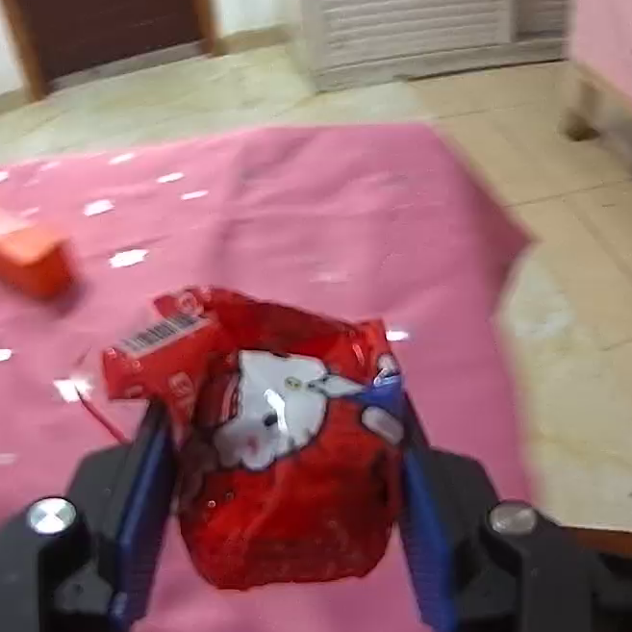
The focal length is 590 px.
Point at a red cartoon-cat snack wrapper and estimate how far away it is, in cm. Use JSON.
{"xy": [290, 460], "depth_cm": 9.0}
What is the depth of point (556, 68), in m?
2.003
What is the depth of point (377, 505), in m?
0.093
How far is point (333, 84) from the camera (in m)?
2.043
